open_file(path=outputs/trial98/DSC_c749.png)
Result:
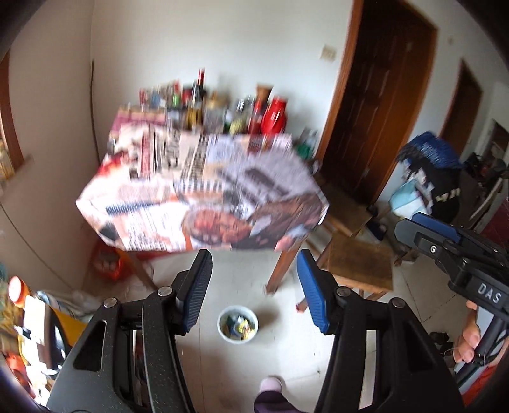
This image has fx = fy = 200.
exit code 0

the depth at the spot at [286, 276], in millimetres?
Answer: 1128 millimeters
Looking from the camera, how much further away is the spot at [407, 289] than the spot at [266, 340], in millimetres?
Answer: 234 millimeters
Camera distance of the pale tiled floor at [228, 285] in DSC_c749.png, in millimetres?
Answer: 1035 millimeters
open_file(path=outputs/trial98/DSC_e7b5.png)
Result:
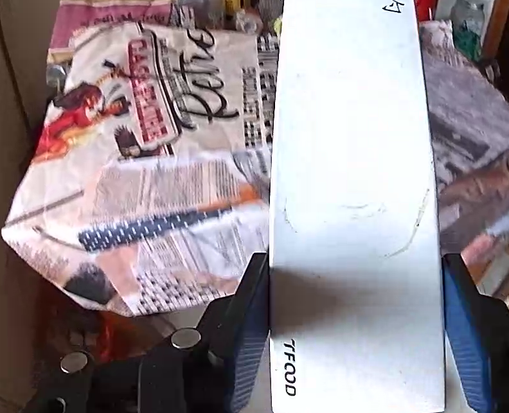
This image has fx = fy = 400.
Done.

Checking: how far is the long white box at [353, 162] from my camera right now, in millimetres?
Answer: 114 millimeters
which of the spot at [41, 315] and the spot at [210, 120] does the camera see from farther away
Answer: the spot at [41, 315]
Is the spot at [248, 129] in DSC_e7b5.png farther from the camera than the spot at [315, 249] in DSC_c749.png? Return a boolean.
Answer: false
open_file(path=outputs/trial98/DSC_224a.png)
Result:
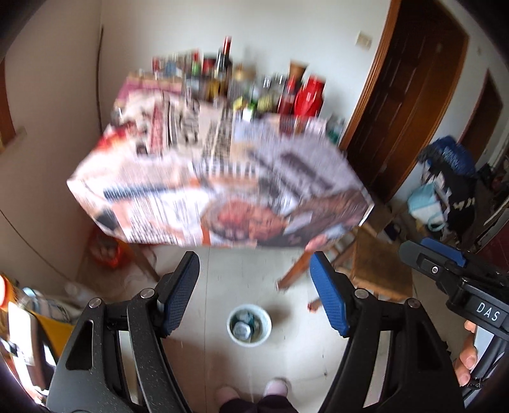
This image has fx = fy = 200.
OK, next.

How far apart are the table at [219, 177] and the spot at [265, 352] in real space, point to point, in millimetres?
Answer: 830 millimeters
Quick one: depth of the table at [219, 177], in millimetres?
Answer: 408 millimeters
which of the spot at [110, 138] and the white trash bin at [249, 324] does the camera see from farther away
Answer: the white trash bin at [249, 324]
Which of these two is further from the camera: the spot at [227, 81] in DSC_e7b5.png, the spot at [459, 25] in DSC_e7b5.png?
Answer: the spot at [459, 25] in DSC_e7b5.png
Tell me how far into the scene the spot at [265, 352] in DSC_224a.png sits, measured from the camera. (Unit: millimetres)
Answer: 729 millimeters
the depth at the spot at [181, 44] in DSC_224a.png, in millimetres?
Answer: 647 millimeters
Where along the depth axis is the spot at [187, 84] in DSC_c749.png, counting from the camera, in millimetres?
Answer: 869 millimeters
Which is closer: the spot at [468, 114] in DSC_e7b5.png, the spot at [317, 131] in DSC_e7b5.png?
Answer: the spot at [317, 131] in DSC_e7b5.png
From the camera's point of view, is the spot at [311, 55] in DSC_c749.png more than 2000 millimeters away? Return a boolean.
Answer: false
